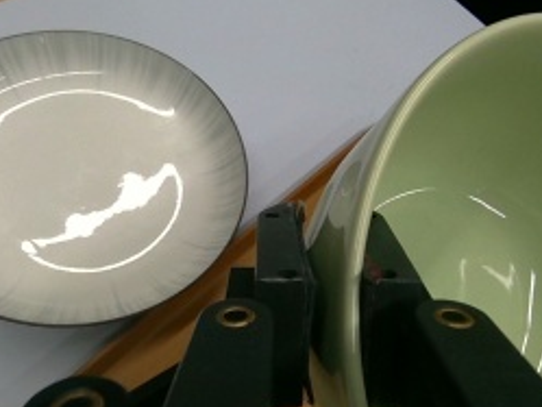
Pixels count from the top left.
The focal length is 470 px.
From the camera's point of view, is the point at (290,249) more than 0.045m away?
Yes
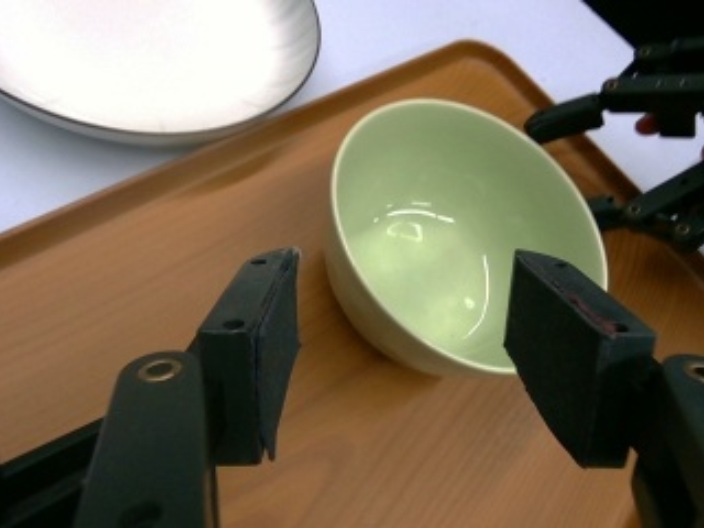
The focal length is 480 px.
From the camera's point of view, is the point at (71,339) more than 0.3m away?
No
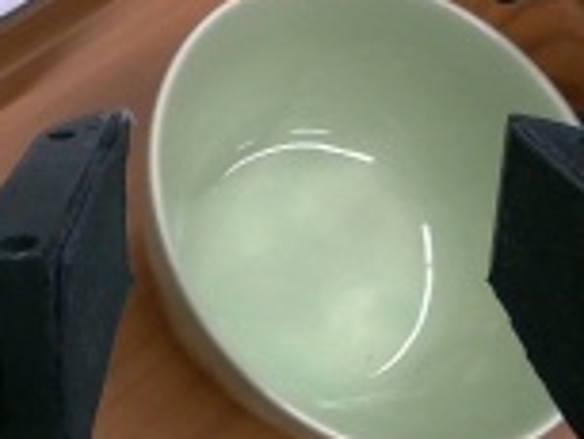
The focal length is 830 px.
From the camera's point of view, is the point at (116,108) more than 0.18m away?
Yes
